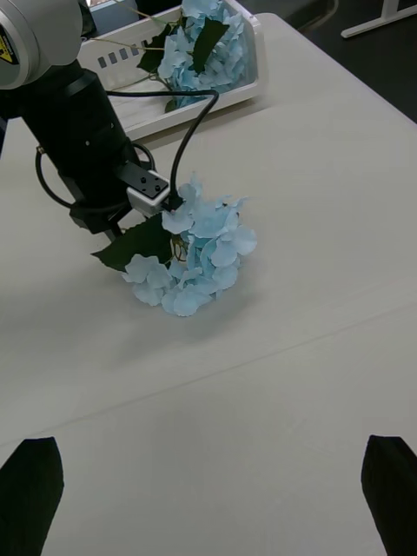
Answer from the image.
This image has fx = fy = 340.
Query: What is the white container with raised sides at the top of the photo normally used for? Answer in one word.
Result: Storage
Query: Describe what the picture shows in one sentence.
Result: A robot arm reaches over a bunch of light blue flowers with a green leaf on a white table, with more of the same flowers in a white basket behind it.
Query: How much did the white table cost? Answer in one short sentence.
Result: The photo doesn't show the table's price, so I can't tell.
Query: Guess how far the spot at pixel (x=101, y=431) is from the lens. Roughly is fine.
Result: 353 mm
